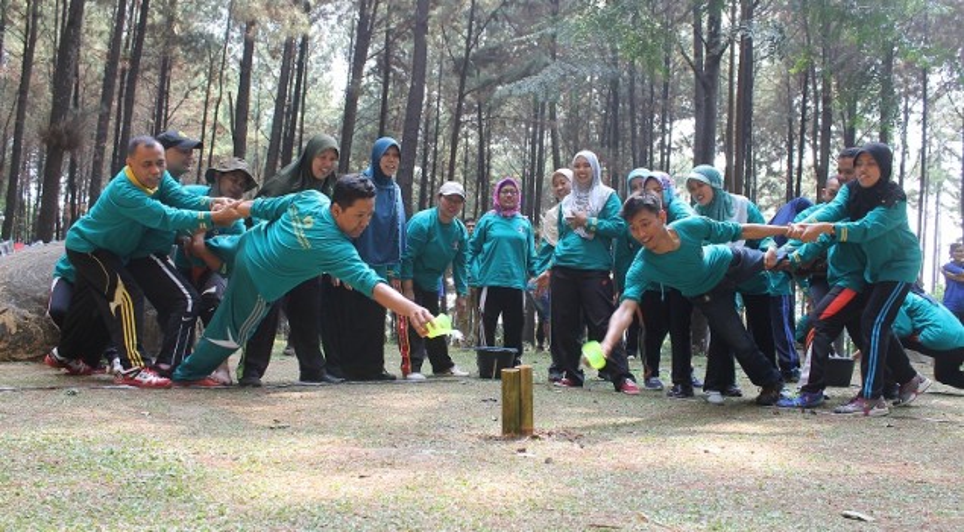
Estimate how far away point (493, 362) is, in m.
7.29
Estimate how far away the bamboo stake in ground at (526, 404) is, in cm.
412.5
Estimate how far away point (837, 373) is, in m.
6.83
